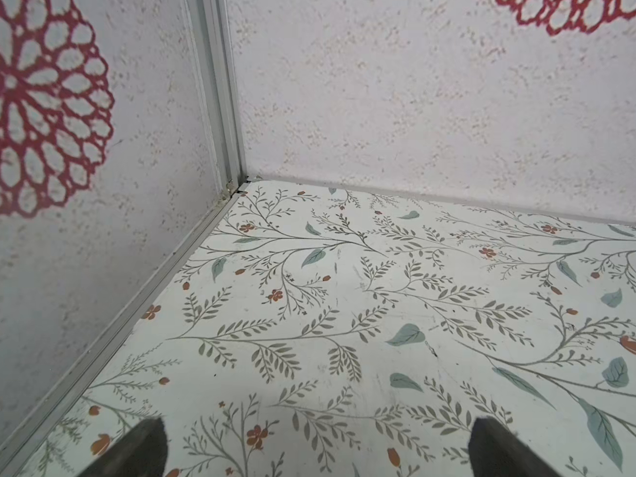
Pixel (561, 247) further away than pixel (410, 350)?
yes

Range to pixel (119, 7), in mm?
303 millimeters

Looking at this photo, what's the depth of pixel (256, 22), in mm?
406 millimeters

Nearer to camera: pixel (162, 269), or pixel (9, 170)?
pixel (9, 170)

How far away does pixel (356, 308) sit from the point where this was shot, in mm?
285 millimeters

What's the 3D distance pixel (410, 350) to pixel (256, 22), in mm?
390 millimeters

